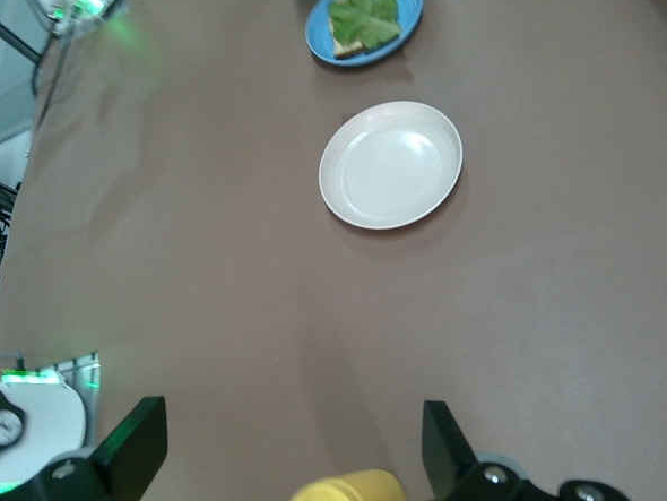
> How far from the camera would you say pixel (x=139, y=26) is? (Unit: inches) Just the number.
39.3
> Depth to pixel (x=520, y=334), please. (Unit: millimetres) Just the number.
480
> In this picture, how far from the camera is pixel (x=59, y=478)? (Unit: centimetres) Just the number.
10.1
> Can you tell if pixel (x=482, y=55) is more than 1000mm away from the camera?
nope
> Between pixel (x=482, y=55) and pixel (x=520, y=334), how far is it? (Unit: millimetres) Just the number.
405
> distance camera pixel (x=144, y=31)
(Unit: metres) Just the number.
0.983
